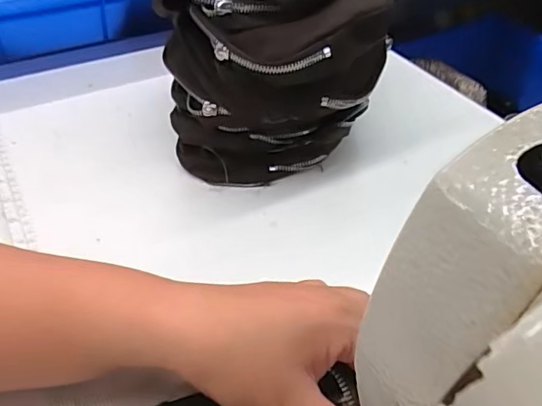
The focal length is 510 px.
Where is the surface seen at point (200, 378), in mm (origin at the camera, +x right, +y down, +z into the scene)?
(-33, 82, 239)

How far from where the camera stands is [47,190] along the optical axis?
40.6 centimetres

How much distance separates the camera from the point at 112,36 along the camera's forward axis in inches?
23.78

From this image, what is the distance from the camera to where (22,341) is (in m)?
0.245

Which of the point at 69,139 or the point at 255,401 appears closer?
the point at 255,401

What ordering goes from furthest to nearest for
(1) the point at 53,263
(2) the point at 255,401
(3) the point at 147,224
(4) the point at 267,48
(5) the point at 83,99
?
(5) the point at 83,99
(3) the point at 147,224
(4) the point at 267,48
(1) the point at 53,263
(2) the point at 255,401

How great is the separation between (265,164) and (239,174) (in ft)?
0.080

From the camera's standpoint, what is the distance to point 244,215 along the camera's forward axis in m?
0.397

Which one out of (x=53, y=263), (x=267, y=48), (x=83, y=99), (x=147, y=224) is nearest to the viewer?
(x=53, y=263)

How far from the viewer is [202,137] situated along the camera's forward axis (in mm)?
417

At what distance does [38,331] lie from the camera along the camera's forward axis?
24.5cm

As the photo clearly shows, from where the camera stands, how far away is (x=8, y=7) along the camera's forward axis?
0.502 meters

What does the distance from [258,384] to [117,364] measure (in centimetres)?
7.0

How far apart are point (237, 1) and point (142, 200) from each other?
0.170 meters

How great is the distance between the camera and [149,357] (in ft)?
0.793

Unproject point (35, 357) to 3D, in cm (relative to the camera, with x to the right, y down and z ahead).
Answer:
(-11.5, 7.5, 24.7)

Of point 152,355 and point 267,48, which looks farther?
point 267,48

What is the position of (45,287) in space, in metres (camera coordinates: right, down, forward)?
(-0.110, 0.041, 0.247)

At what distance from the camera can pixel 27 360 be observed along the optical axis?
248mm

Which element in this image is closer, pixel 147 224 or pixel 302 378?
pixel 302 378

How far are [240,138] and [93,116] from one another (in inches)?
6.40

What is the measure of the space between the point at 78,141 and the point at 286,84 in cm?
20.8

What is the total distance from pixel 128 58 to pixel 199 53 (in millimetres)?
225
